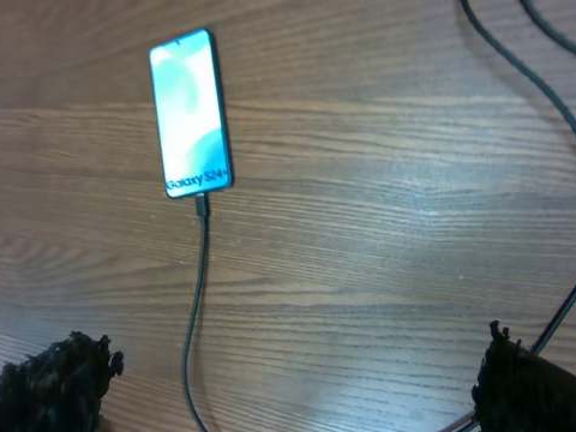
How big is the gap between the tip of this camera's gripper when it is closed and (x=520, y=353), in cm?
4.9

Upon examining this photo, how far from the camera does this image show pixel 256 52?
0.368 metres

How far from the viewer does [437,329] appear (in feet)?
1.011

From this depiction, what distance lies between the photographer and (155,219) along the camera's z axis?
41.0 cm

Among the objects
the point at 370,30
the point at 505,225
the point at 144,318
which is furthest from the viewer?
the point at 144,318

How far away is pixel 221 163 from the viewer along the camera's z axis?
0.371 metres

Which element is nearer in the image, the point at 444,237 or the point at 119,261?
the point at 444,237

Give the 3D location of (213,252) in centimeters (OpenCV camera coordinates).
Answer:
(-7.3, 3.6, 38.4)

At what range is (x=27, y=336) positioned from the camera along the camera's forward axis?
48.2cm

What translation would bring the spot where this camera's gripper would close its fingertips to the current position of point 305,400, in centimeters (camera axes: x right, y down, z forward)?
(1.4, 13.1, 25.4)

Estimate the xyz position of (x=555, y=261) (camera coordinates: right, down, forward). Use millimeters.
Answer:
(195, 33, 279)

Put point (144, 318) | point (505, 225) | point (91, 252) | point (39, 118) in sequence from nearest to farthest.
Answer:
1. point (505, 225)
2. point (144, 318)
3. point (91, 252)
4. point (39, 118)

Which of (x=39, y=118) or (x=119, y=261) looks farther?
(x=39, y=118)

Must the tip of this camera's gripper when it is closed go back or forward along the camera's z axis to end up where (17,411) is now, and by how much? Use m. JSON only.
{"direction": "back", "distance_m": 0.028}

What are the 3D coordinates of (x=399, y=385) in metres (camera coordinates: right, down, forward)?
(0.092, 0.140, 0.319)

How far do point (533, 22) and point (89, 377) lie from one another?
0.352m

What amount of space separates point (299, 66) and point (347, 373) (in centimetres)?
27.5

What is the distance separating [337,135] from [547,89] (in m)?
0.156

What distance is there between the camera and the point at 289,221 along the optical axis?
35.5 centimetres

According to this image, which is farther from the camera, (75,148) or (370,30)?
(75,148)

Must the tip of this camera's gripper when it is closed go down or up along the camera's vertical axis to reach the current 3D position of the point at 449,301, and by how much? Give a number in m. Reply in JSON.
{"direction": "down", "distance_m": 0.033}

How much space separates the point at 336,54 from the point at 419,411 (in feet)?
1.011

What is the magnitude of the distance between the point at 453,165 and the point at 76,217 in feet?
1.325

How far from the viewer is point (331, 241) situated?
340mm

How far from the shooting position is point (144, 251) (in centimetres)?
41.5

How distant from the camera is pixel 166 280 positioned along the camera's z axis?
404mm

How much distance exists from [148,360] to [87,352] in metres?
0.362
